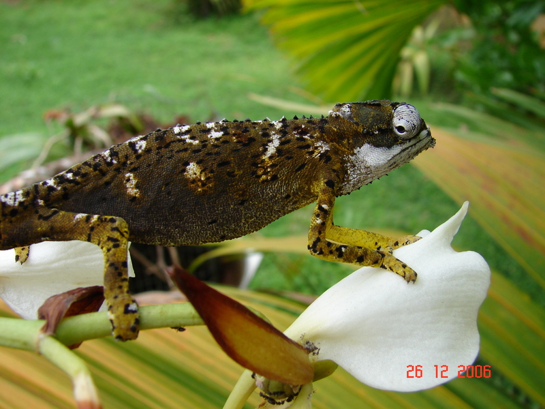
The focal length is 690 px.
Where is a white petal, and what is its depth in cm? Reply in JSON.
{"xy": [403, 316], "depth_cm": 16.9}
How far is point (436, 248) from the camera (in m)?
0.175
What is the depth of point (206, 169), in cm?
22.0
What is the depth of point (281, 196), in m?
0.227
